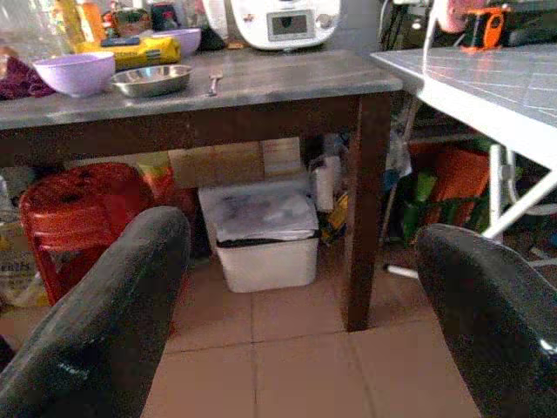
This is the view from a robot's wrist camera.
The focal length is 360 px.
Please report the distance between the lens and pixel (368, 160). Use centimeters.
I'd say 72.6 centimeters.
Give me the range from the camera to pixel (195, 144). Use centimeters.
Around 67.3 centimeters.
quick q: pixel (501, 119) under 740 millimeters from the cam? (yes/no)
Yes
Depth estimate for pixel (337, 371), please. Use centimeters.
Roughly 94.1 centimeters.
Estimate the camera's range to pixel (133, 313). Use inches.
Estimated at 2.6 inches.
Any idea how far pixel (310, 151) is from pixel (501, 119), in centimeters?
Just about 88.0 centimeters.
